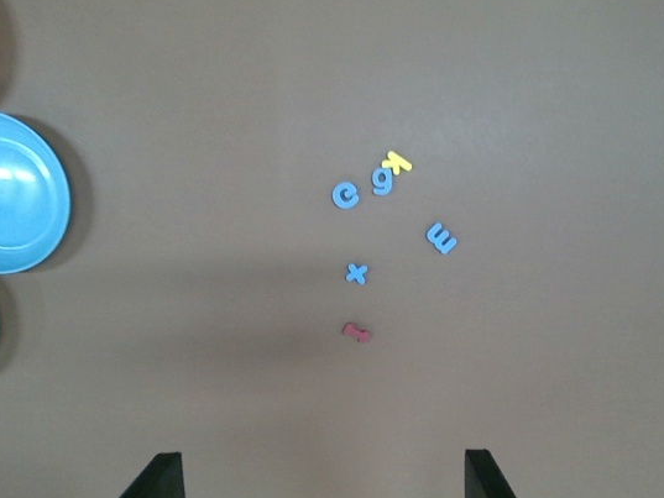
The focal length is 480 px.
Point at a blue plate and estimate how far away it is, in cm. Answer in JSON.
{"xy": [12, 189], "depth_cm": 60.0}
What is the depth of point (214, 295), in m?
0.628
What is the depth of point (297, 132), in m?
0.584
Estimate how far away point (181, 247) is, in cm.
61.6
